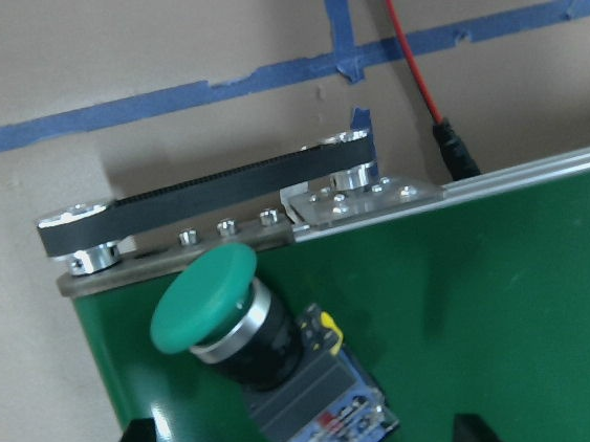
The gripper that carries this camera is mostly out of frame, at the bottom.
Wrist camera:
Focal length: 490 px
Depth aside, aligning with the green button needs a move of 2.8 centimeters left and 4.7 centimeters up.
